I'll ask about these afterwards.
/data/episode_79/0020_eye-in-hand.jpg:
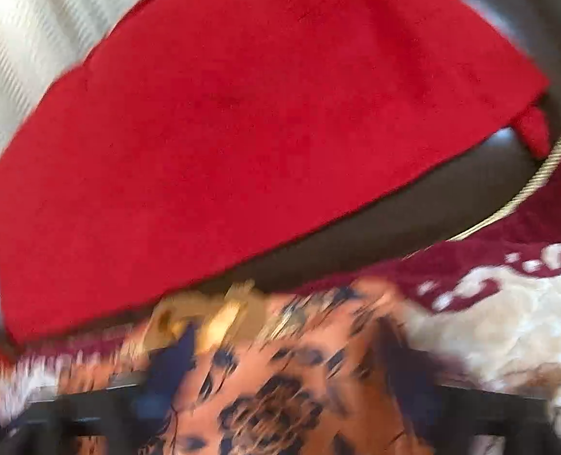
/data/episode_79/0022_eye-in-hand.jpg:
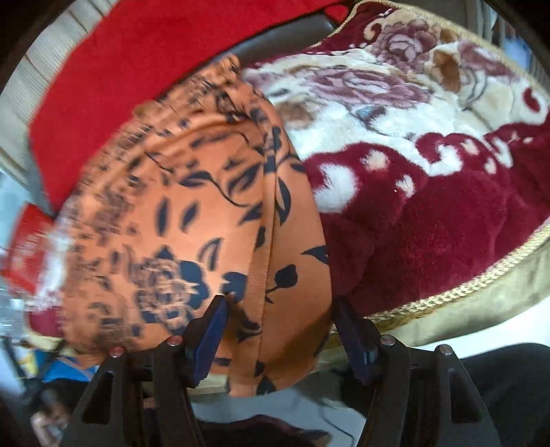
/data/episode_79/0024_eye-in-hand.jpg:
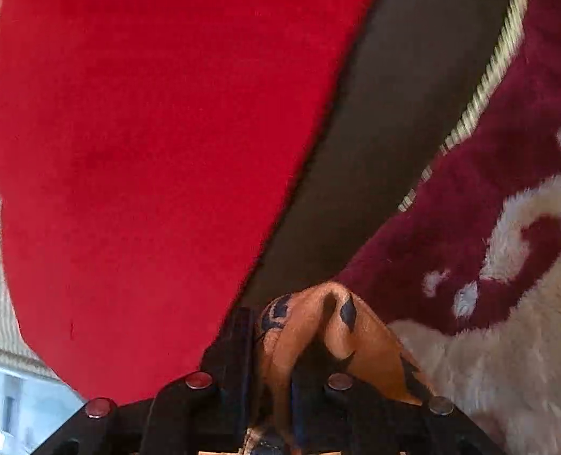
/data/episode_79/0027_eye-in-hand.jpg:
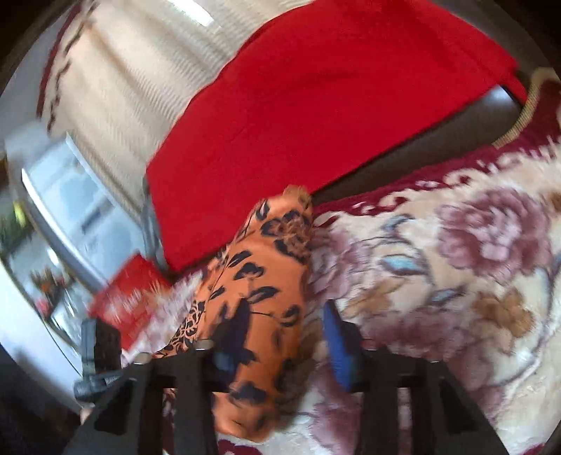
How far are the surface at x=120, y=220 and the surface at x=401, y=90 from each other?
The Euclidean distance from the surface at x=120, y=220 to the surface at x=401, y=90 measures 1.563m.
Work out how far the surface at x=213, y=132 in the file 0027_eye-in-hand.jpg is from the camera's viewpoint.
The distance from the camera to the surface at x=213, y=132 in the file 0027_eye-in-hand.jpg is 0.539m.
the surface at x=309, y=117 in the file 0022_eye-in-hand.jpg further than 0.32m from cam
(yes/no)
no
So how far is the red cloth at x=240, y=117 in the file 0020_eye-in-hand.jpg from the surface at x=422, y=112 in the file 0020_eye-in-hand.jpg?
The estimated distance from the surface at x=422, y=112 in the file 0020_eye-in-hand.jpg to the red cloth at x=240, y=117 in the file 0020_eye-in-hand.jpg is 0.214m.
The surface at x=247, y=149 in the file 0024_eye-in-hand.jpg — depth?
The surface at x=247, y=149 in the file 0024_eye-in-hand.jpg lies at roughly 0.232m from the camera.
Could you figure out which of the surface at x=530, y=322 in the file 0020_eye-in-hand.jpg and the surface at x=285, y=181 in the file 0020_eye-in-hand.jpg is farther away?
Ranking the surface at x=530, y=322 in the file 0020_eye-in-hand.jpg and the surface at x=285, y=181 in the file 0020_eye-in-hand.jpg by depth, the farther comes out as the surface at x=285, y=181 in the file 0020_eye-in-hand.jpg.
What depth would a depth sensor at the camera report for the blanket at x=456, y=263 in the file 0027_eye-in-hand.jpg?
From the lens, the blanket at x=456, y=263 in the file 0027_eye-in-hand.jpg is about 0.141m away.
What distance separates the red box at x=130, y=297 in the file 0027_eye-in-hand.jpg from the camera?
Seen from the camera, the red box at x=130, y=297 in the file 0027_eye-in-hand.jpg lies at a depth of 0.603m.
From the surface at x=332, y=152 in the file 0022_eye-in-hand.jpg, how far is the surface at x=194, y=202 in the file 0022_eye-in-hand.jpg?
The 3D distance between the surface at x=332, y=152 in the file 0022_eye-in-hand.jpg and the surface at x=194, y=202 in the file 0022_eye-in-hand.jpg comes to 0.104m.
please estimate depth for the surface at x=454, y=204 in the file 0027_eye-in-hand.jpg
The picture puts the surface at x=454, y=204 in the file 0027_eye-in-hand.jpg at a depth of 0.185m.
